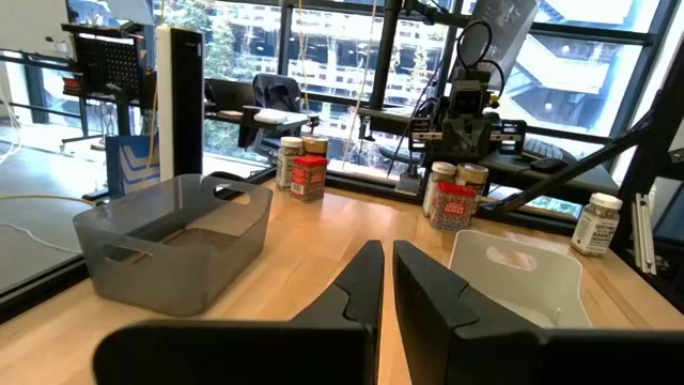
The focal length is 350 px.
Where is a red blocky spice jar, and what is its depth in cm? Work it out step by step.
Location: (307, 187)
Edges: (291, 176), (324, 180)
Span in pixels = √((324 − 291)² + (180 − 176)²) = 33 px
Physical span ≈ 6.7 cm
Depth = focal length × physical span / span in pixels = 350 × 6.7 / 33 = 71.1 cm
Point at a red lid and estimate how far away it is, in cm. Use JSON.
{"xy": [450, 187], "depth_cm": 61.3}
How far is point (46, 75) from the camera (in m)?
3.539
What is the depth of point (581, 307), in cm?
34.6
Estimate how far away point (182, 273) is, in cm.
31.7
